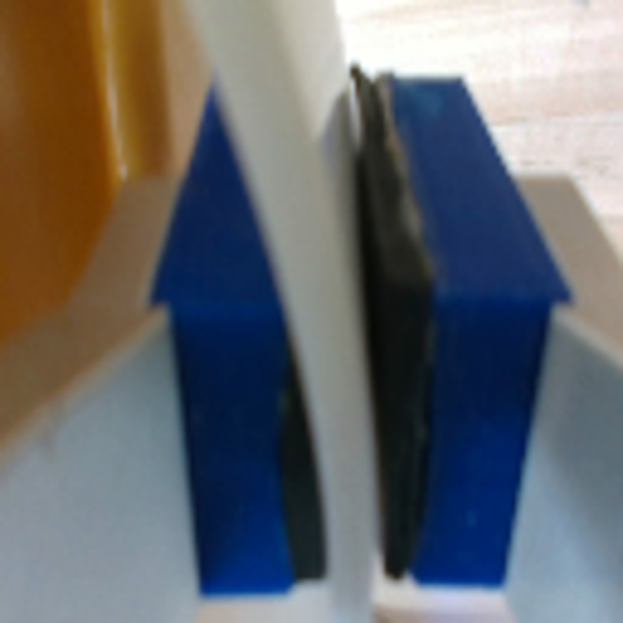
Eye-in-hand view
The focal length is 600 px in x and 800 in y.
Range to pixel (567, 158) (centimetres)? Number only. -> 24
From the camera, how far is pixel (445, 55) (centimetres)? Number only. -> 23
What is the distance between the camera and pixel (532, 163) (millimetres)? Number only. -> 243
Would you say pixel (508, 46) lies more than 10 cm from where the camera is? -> Yes
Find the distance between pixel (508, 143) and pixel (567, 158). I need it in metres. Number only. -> 0.02
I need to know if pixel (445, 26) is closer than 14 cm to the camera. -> No
